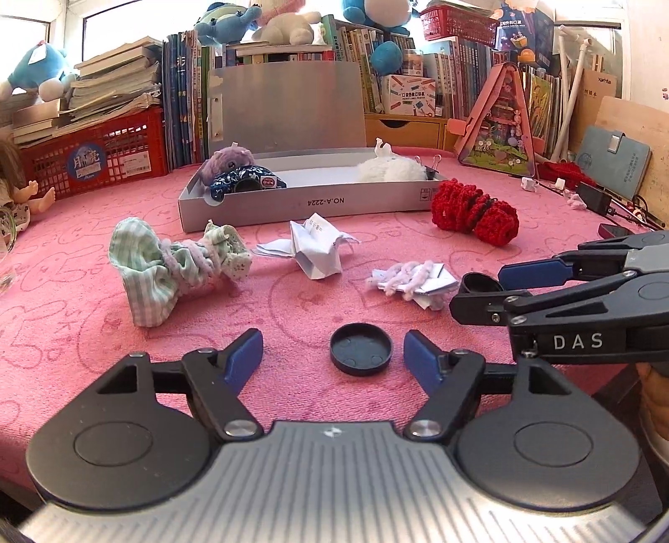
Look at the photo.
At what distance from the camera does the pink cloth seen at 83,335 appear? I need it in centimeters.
15.5 cm.
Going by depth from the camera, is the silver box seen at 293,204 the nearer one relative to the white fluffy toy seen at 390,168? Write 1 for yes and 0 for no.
1
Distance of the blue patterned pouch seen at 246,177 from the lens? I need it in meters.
That's 0.358 m.
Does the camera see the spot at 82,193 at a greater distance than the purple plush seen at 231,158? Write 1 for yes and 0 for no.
1
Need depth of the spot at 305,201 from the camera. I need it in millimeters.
Roughly 301 mm from the viewpoint.
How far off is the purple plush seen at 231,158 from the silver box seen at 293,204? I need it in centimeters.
About 14.8 cm apart.
